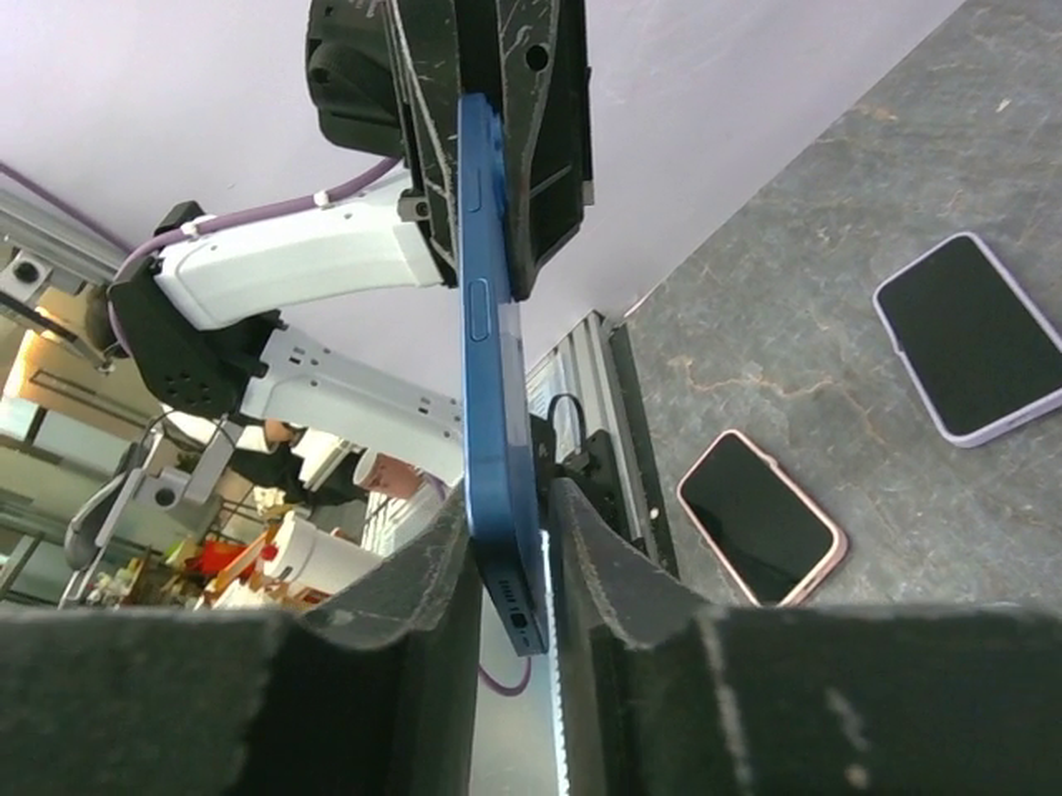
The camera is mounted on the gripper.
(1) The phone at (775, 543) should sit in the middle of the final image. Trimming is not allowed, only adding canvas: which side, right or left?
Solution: right
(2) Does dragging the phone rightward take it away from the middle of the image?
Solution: yes
